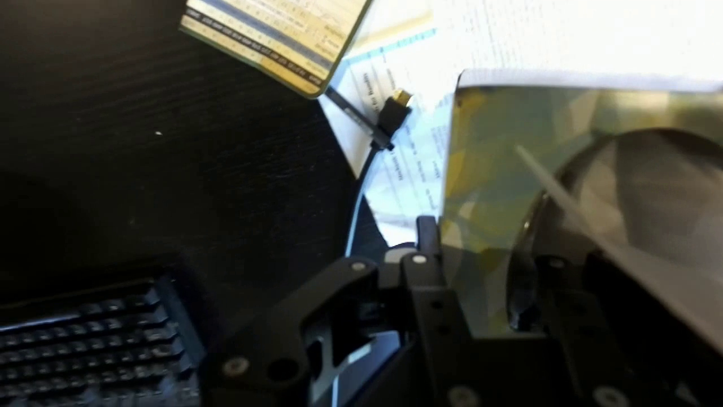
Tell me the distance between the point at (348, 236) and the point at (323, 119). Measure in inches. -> Approximately 4.2 in.
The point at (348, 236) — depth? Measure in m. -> Approximately 0.367 m.
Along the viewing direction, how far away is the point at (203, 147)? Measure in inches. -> Approximately 13.2 in.
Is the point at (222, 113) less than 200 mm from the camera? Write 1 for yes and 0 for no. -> 0
